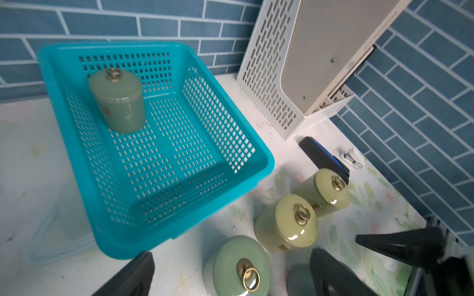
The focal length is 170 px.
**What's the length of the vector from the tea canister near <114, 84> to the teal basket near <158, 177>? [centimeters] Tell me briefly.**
About 17.0 cm apart.

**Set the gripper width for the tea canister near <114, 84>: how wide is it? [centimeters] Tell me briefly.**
It measures about 7.9 cm.

